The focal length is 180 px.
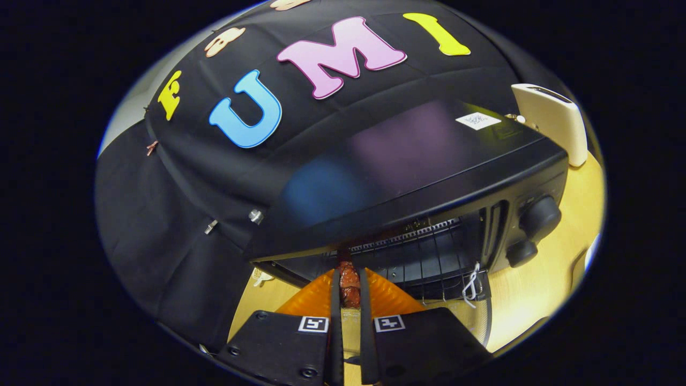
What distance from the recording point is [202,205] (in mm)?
782

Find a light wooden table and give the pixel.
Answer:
(536, 290)

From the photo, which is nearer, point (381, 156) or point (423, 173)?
point (423, 173)

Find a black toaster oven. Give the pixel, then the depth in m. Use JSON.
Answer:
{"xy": [407, 166], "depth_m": 0.129}

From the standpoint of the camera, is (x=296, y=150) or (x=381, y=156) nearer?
(x=381, y=156)

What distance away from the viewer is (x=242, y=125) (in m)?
0.547

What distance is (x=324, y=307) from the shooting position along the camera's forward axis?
0.080 m

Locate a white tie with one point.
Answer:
(469,288)

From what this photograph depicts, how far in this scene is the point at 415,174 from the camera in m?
0.117

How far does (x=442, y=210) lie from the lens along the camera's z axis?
0.086 metres

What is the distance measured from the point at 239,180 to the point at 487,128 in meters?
0.885

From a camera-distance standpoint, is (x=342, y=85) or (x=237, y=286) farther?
(x=237, y=286)

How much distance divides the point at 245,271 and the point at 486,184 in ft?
3.987

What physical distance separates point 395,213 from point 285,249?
0.332ft

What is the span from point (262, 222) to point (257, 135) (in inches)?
21.12

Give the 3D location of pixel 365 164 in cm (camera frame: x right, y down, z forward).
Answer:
(1.8, -4.2, 17.3)

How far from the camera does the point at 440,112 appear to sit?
0.169 metres

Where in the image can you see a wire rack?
[423, 246]

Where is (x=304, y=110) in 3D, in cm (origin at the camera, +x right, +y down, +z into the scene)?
(-14.8, -34.9, 51.1)

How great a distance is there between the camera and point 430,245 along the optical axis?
0.235 m

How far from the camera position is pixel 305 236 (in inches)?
5.48
